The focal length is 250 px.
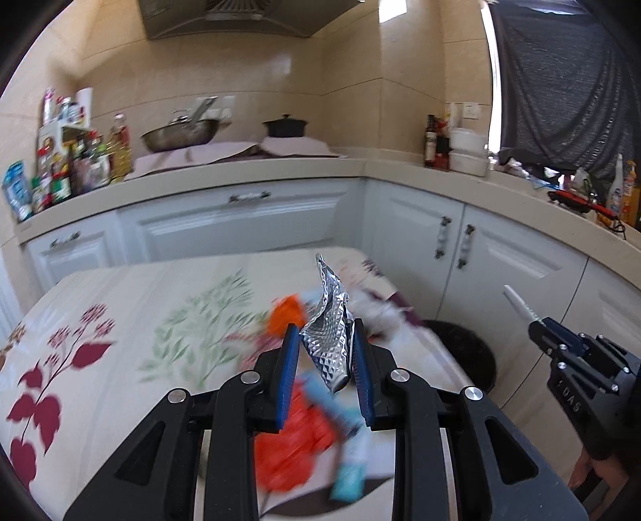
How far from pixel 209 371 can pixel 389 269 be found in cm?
71.0

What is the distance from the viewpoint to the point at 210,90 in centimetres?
84.3

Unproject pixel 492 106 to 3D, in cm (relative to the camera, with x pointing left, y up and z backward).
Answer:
(-76.0, 73.4, -72.9)

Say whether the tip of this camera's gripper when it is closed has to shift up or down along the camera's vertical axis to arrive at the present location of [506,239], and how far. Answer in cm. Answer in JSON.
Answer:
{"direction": "up", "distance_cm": 10.1}

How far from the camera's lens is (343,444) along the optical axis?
0.155 metres

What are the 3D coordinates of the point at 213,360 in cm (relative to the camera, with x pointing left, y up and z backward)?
(11.9, -9.8, -23.2)

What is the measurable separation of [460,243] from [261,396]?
61.7 cm

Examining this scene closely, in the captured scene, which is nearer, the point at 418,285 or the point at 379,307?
the point at 379,307

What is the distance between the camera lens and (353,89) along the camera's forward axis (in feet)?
2.908

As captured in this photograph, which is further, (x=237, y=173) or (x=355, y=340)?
(x=237, y=173)

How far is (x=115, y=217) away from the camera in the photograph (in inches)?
18.39

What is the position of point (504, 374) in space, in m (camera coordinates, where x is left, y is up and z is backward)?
(-0.475, -0.278, -0.475)

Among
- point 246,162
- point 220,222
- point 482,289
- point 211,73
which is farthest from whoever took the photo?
point 211,73

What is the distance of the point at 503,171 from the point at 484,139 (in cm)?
16.9

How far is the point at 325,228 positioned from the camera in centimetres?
83.3

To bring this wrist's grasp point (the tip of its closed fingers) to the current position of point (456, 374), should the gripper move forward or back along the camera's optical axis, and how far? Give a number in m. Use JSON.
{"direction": "forward", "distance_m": 0.087}

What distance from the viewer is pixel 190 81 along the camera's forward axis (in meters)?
0.772

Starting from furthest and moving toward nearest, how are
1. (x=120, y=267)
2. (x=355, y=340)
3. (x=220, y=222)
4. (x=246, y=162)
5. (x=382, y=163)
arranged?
(x=382, y=163) → (x=220, y=222) → (x=246, y=162) → (x=120, y=267) → (x=355, y=340)

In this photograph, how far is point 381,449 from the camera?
0.154 m

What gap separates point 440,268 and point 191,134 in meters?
0.884

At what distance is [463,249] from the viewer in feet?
1.743

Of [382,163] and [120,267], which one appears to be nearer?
[120,267]

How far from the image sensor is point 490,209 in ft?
1.444

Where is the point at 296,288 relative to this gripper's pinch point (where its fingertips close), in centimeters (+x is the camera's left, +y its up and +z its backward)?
(4.1, 0.5, -24.1)

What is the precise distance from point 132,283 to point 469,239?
0.737 meters

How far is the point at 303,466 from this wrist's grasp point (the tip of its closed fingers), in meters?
0.086

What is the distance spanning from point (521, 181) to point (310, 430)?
3.595 feet
